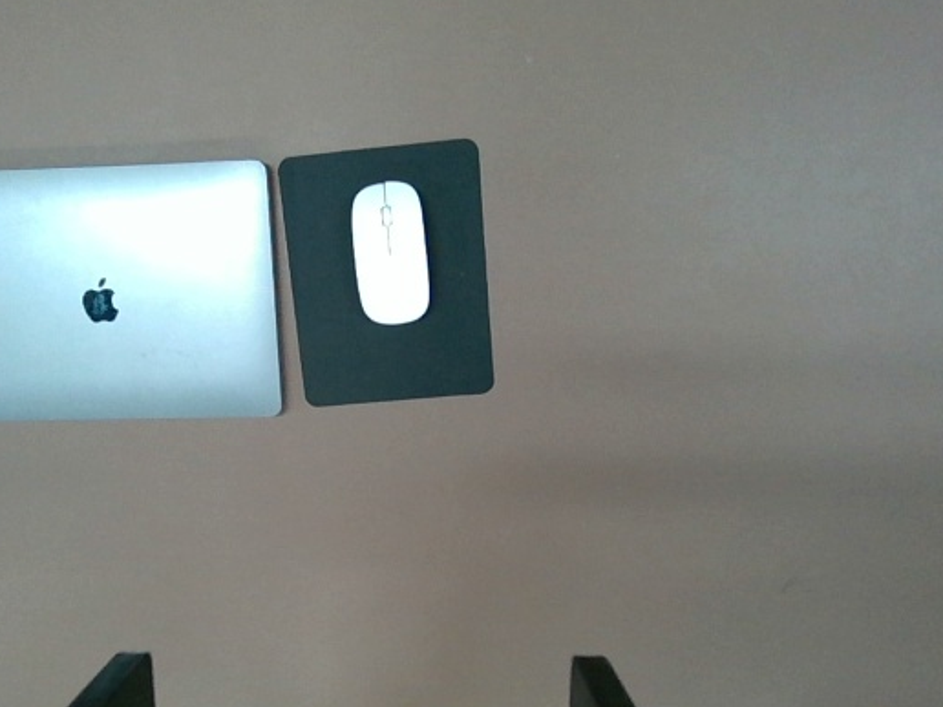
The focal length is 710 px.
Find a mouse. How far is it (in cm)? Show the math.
Pixel: (390, 251)
Endpoints: (383, 181), (397, 323)
Size in the image = sqrt((397 - 383)**2 + (323 - 181)**2) = 143 px
Real size ~ 11.4 cm
Distance from the camera = focal length * real size / size in the image = 710 * 11.4 / 143 = 56.6 cm
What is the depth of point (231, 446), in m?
0.63
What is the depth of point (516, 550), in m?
0.64
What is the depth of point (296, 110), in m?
0.57
